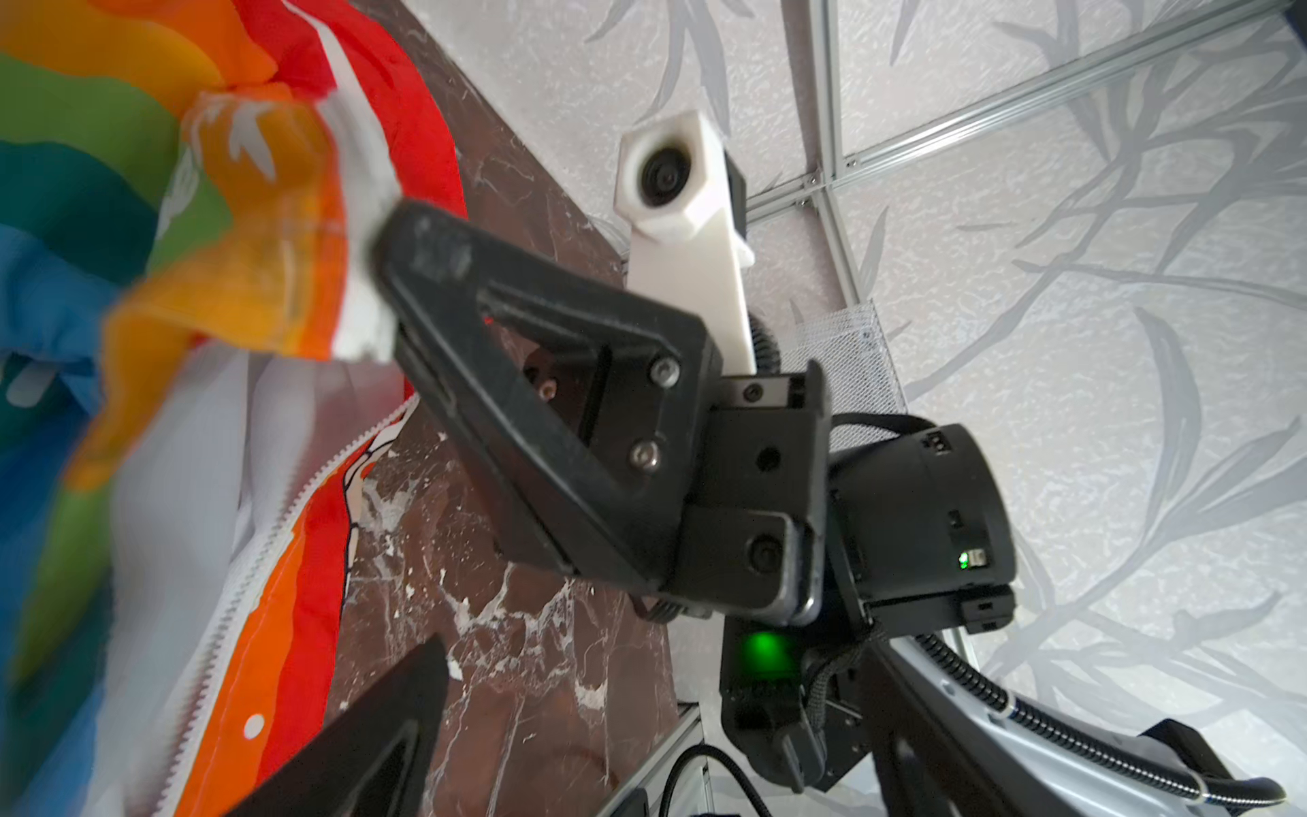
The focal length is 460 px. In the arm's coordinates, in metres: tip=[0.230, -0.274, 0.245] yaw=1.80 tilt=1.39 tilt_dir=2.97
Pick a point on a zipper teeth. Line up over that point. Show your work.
Zipper teeth: pixel (256, 571)
Where the gripper would land: (65, 731)
Offset right in the image ~ 0.010 m
Offset up in the image ~ 0.050 m
Image right, in the arm's axes = (cos(yaw), sin(yaw)) = (cos(1.80), sin(1.80)) = (-0.227, 0.974)
Image up, in the arm's axes = (-sin(yaw), cos(yaw)) = (-0.974, -0.227)
Move = offset right * image right + offset up * image up = 0.010 * (-0.227, 0.974) + 0.050 * (-0.974, -0.227) = (-0.051, -0.002) m
Target = tip + move = (0.230, -0.274) + (-0.051, -0.002) = (0.179, -0.276) m
Distance to move = sqrt((-0.051)**2 + (-0.002)**2) = 0.051 m
Already lined up (within 0.02 m)? 0.051 >= 0.02, so no
